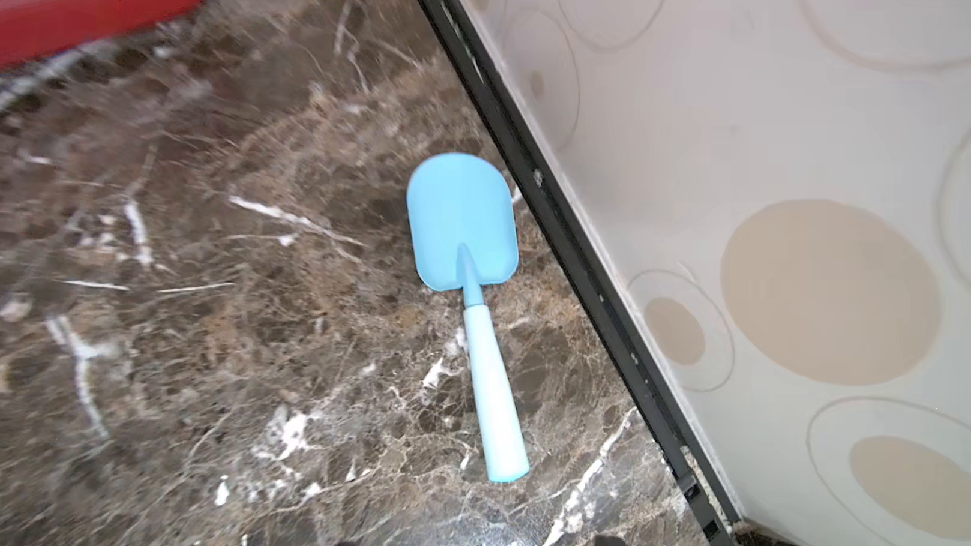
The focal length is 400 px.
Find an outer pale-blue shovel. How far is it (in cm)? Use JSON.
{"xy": [462, 225], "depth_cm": 26.5}
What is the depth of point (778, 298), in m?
0.243
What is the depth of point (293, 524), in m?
0.235
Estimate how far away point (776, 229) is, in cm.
22.6
